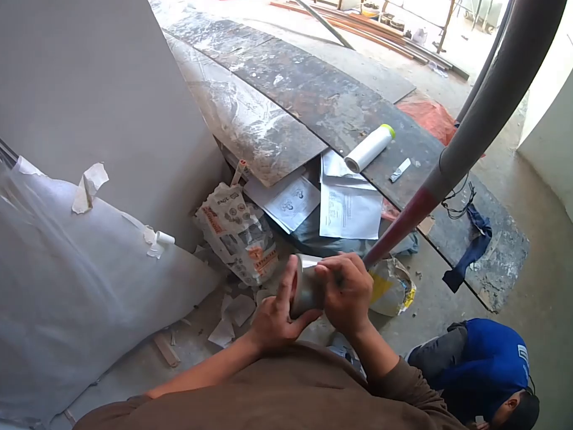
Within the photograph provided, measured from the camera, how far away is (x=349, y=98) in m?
0.783

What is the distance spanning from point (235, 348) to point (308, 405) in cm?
17.6

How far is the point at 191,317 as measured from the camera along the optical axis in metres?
1.364

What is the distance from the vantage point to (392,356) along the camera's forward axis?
0.346m

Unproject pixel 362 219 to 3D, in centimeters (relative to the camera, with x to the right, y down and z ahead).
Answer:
(31.6, 1.9, 104.1)

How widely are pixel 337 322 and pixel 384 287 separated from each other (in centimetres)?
87.6

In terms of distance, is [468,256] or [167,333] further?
[167,333]

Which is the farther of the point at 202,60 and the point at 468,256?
the point at 202,60

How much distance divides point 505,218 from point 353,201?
2.058 ft

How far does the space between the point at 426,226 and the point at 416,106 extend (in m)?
0.957

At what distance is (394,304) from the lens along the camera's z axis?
107.3 centimetres

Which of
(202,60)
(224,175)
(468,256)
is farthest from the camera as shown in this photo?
(202,60)

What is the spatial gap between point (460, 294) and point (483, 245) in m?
0.989

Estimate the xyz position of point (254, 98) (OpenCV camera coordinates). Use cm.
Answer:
(-15.0, -57.2, 117.5)

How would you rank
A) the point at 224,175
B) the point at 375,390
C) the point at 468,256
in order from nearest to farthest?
the point at 375,390
the point at 468,256
the point at 224,175

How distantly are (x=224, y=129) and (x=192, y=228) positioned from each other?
1.679ft

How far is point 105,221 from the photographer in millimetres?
663

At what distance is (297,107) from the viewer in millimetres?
780

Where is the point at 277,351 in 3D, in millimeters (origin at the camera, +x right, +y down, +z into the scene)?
(-11, 219, 372)

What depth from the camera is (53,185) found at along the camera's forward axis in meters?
0.472

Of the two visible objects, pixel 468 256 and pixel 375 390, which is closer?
pixel 375 390

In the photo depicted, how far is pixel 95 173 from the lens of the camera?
600 mm

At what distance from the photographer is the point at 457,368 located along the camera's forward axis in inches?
31.96
